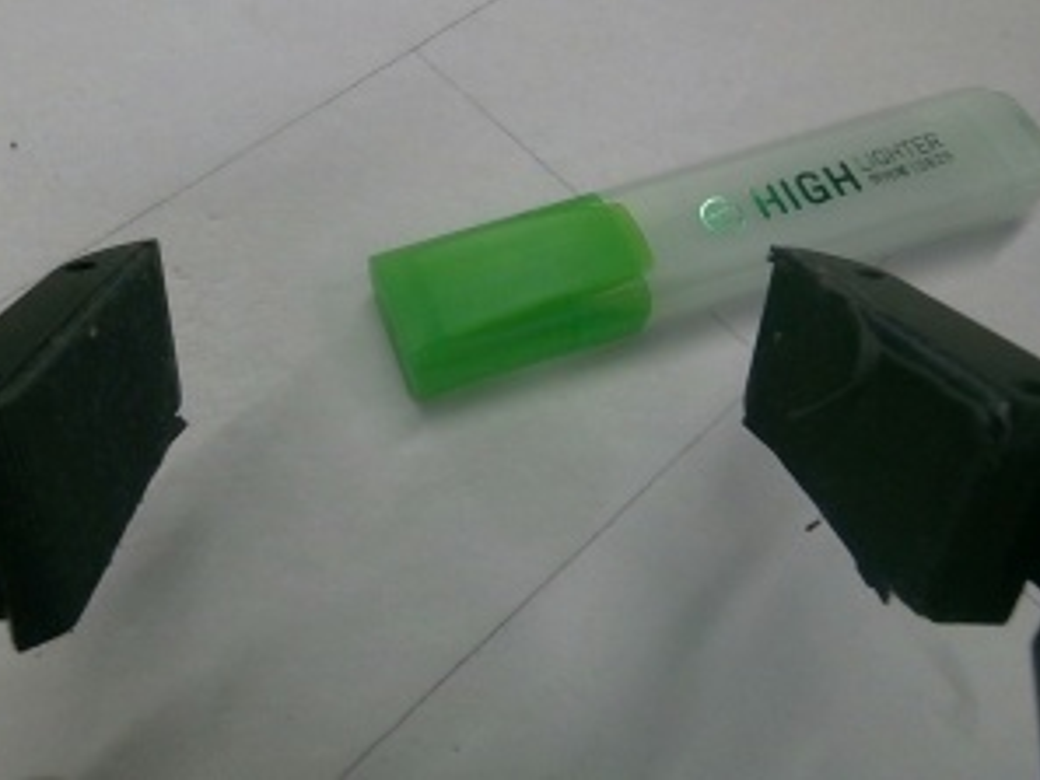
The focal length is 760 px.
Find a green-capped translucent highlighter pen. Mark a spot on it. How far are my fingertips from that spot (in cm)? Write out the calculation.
Where the fingertips would meet: pixel (447, 327), depth ≈ 10.8 cm
Green-capped translucent highlighter pen: pixel (512, 292), depth ≈ 11.7 cm
Ahead = object depth - fingertip depth = 11.7 - 10.8 = 0.9 cm
Right of the fingertips ≈ 1.1 cm
Down from the fingertips ≈ -0.6 cm
Distance = sqrt(ahead^2 + right^2 + down^2) = sqrt(0.9^2 + 1.1^2 + (-0.6)^2) = 1.5 cm
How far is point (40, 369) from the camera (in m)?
0.071
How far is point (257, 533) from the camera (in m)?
0.116
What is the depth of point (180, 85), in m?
0.152
